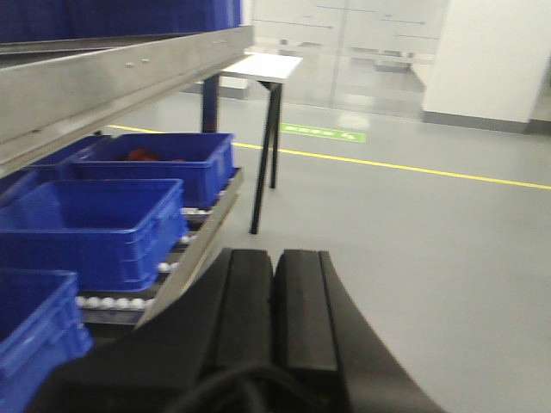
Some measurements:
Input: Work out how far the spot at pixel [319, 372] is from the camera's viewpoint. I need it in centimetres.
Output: 7.7 cm
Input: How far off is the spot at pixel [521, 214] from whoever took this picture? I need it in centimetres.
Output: 244.3 cm
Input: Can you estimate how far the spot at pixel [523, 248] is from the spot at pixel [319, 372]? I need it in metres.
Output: 2.364 m
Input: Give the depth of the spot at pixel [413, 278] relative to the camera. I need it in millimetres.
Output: 1776 mm
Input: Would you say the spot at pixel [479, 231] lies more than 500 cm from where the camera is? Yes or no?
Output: No
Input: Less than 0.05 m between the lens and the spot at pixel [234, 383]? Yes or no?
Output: No
